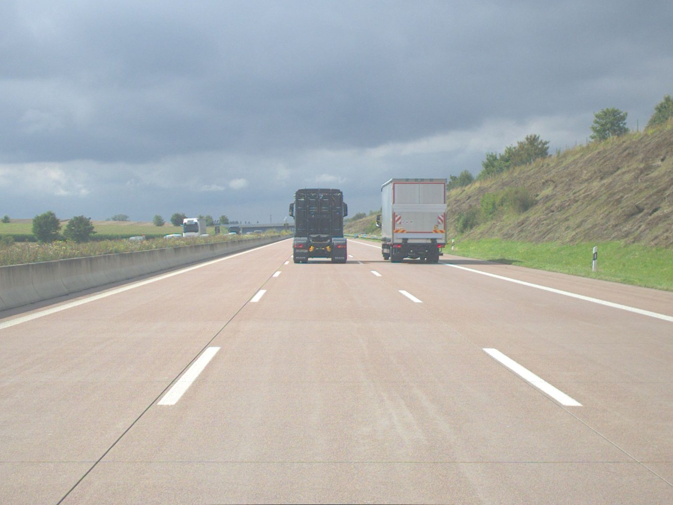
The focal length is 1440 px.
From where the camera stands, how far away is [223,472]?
9036 mm

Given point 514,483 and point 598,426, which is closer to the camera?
point 514,483

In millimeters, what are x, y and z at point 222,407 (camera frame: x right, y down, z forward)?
(-971, 1311, 12254)

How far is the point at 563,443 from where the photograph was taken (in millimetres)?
10250

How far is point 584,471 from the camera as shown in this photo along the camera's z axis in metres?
9.14

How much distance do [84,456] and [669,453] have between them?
3.99m

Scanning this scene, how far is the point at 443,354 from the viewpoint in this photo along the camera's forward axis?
1755 centimetres

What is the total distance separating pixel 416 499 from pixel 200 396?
518 centimetres

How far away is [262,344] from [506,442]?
8.74 m

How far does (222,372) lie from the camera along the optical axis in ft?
49.8

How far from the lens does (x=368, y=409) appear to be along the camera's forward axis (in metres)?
12.1

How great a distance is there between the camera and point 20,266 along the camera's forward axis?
28.5 metres

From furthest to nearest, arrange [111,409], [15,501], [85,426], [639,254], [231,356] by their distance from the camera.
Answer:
[639,254]
[231,356]
[111,409]
[85,426]
[15,501]

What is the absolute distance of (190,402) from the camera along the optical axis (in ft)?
41.4

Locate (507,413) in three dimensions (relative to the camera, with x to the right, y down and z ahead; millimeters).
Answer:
(1431, 1333, 12075)

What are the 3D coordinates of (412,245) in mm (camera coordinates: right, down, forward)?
(3475, -342, 66011)

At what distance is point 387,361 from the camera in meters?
16.7

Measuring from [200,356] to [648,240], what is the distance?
161 ft

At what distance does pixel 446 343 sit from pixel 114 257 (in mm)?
23186

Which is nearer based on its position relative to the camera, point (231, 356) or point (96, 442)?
point (96, 442)

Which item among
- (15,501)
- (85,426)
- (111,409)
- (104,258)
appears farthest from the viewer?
(104,258)

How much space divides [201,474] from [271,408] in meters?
3.35

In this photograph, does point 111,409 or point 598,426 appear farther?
point 111,409
